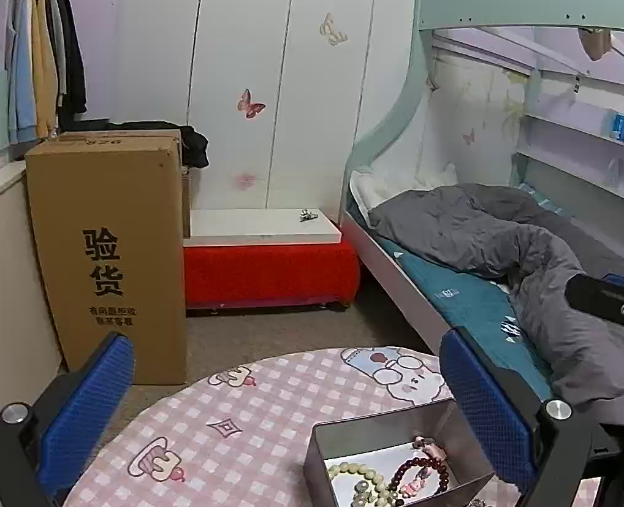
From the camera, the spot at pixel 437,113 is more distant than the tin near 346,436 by 4.9 feet.
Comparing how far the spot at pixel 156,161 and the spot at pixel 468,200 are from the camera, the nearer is the spot at pixel 156,161.
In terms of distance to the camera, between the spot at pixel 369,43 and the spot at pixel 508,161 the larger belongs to the spot at pixel 508,161.
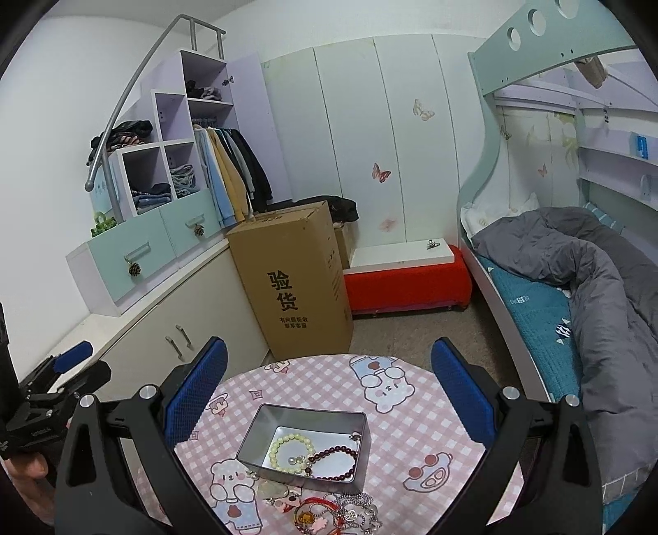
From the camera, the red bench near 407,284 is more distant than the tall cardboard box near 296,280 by 0.9 feet.
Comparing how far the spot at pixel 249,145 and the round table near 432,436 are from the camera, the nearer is the round table near 432,436.
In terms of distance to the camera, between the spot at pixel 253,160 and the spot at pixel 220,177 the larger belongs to the spot at pixel 253,160.
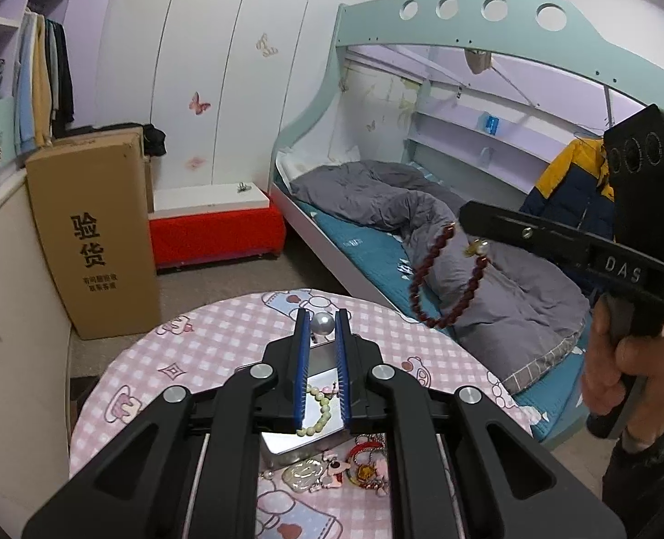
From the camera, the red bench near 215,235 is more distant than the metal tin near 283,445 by 3.9 feet.
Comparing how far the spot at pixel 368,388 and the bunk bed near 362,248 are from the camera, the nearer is the spot at pixel 368,388.
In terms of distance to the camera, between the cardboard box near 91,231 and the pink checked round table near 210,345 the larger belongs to the cardboard box.
